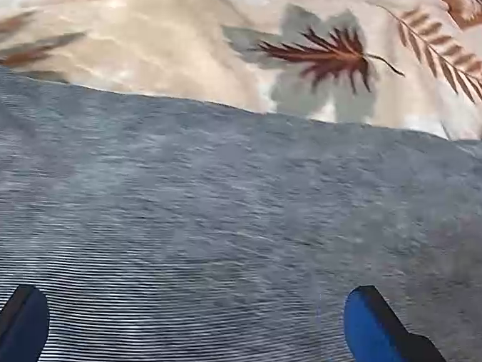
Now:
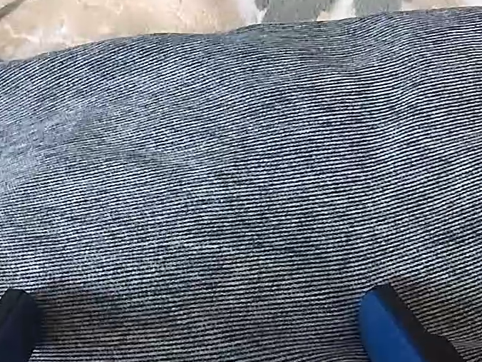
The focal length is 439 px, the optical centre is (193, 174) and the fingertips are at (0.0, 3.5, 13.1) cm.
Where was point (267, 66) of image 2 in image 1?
[291, 143]
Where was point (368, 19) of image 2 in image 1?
[349, 125]
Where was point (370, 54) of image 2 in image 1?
[350, 147]
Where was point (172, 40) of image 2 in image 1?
[233, 113]
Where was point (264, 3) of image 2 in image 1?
[275, 96]
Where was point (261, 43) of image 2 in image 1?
[288, 128]
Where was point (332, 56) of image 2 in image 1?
[329, 144]
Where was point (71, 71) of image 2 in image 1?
[156, 114]
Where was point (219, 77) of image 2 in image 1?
[262, 144]
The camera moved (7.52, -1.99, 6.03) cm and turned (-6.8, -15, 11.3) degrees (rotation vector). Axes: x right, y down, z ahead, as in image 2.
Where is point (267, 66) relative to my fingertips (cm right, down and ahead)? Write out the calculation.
Same point in image 1: (291, 143)
Lens distortion: small
With the camera's turn undone = (291, 143) rotated by (6.8, 15, -11.3) degrees = (410, 51)
Disparity in x = 410 - 267 = 143 px
Pixels from centre = 410 - 193 = 217 px
Depth = (focal length * move right - pixels from centre * move ahead) / disparity = (439 * 7.52 - 217 * 6.03) / 143 = (3301.28 - 1308.51) / 143 = 1992.77 / 143 = 13.9 cm
Right of the camera = (x - centre x) * depth / focal length = (267 - 193) * 13.9 / 439 = 2.3 cm
Down from the camera = (y - centre y) * depth / focal length = (66 - 174) * 13.9 / 439 = -3.4 cm
Offset = (right, down, depth) - fingertips = (2.3, -3.4, 13.9) - (0.0, 3.5, 13.1) = (2.3, -6.9, 0.8) cm
Is that point where the fingertips would close? no
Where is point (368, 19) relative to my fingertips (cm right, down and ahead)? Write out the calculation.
Same point in image 1: (349, 125)
Lens distortion: noticeable, but triangulation still works here
With the camera's turn undone = (349, 125) rotated by (6.8, 15, -11.3) degrees = (480, 13)
Disparity in x = 480 - 368 = 112 px
Pixels from centre = 480 - 193 = 287 px
Depth = (focal length * move right - pixels from centre * move ahead) / disparity = (439 * 7.52 - 287 * 6.03) / 112 = (3301.28 - 1730.61) / 112 = 1570.67 / 112 = 14.0 cm
Right of the camera ~ 6.2 cm
Down from the camera ~ -5.5 cm
Offset = (right, down, depth) - fingertips = (6.2, -5.5, 14.0) - (0.0, 3.5, 13.1) = (6.2, -9.0, 0.9) cm
Is that point where the fingertips would close? no
